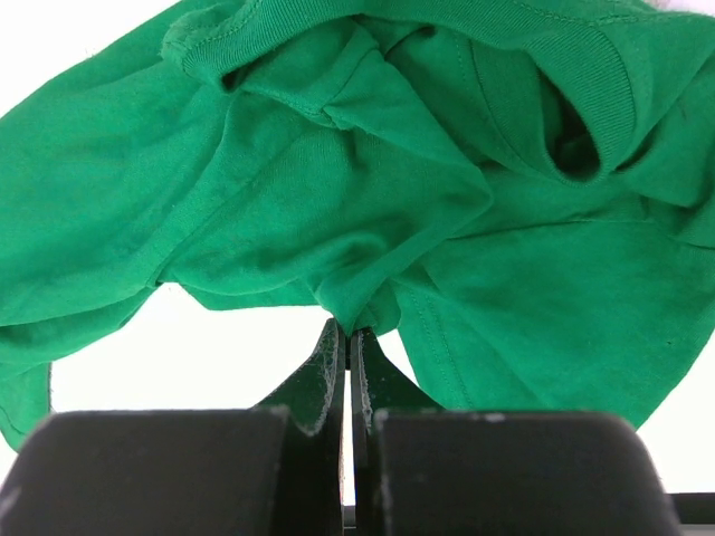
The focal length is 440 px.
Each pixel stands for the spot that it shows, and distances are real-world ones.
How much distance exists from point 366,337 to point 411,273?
0.196ft

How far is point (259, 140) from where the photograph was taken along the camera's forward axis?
0.490ft

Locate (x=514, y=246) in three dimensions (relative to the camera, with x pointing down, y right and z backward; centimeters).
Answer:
(-0.9, 6.0, -16.5)

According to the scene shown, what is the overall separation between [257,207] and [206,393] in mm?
153

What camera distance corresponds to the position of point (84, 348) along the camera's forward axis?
0.288m

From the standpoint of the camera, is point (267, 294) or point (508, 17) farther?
point (267, 294)

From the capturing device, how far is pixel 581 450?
3.2 cm

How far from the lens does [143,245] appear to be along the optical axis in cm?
17.7

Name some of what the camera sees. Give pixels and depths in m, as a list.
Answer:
- green cloth (335,202): 0.161 m

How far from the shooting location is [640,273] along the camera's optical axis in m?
0.153

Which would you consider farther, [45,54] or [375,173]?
[45,54]

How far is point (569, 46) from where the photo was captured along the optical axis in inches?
4.76

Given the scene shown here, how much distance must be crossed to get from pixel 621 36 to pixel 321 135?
9.3 cm

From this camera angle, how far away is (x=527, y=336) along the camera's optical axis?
0.171 metres

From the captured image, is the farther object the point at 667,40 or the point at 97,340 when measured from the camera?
the point at 97,340

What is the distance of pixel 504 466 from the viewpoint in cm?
3.1

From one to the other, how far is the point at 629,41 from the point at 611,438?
12.5 cm

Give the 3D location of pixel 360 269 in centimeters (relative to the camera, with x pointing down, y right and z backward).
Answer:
(0.0, 0.2, -15.7)
